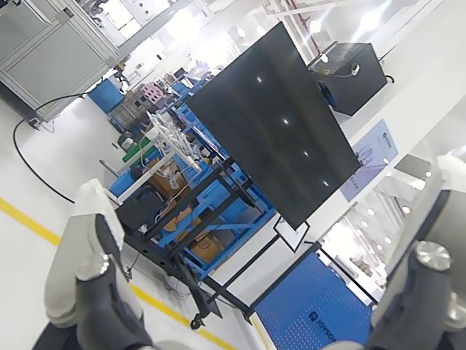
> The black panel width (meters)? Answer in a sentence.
The span of the black panel from edge to edge is 0.80 meters.
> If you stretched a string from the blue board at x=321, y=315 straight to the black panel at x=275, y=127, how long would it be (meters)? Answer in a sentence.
The black panel lies at a distance from the blue board of about 1.98 meters.
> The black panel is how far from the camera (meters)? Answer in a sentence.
From the viewpoint of this photo, the black panel is 2.21 meters away.
